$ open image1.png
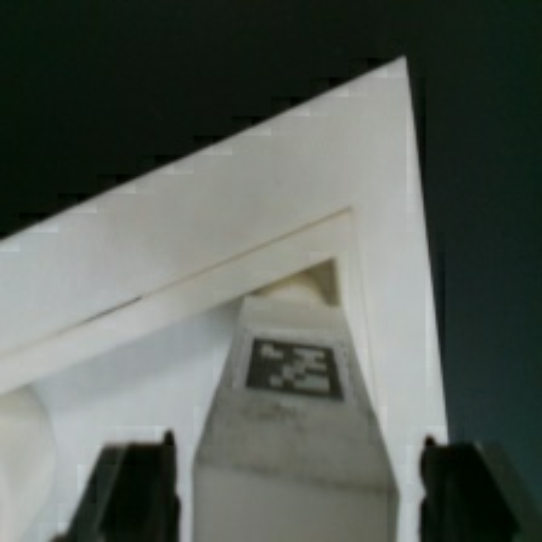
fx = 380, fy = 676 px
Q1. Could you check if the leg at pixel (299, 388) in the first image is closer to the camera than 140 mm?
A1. yes

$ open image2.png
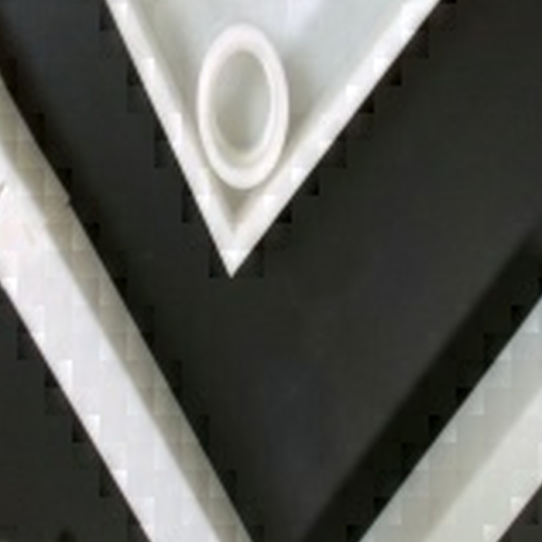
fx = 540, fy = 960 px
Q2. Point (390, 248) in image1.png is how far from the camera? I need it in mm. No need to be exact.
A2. approximately 117 mm

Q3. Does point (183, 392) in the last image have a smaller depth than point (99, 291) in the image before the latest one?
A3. no

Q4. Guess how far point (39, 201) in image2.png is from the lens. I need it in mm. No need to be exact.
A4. approximately 197 mm

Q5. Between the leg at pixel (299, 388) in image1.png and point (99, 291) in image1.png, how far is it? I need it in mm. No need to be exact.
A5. approximately 73 mm

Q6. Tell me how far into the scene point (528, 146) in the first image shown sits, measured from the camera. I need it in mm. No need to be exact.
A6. approximately 138 mm

